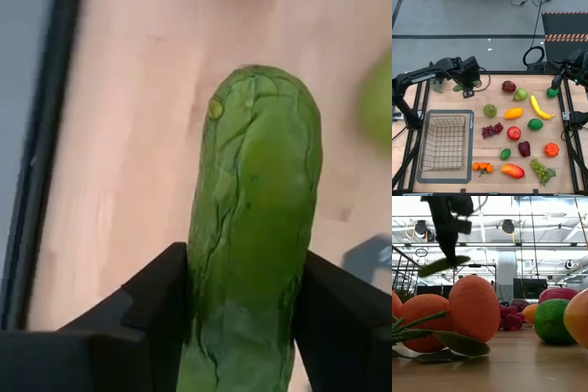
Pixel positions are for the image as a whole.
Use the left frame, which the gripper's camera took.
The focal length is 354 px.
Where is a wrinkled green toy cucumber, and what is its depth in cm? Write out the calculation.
Pixel: (252, 217)
Opposite edges: (190, 224), (309, 241)
Apparent size = √((309 - 190)² + (241 - 224)²) = 120 px
Actual size ≈ 2.8 cm
Depth = focal length × actual size / apparent size = 354 × 2.8 / 120 = 8.3 cm
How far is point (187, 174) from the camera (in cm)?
29.1
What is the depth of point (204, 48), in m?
0.282
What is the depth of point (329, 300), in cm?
7.2
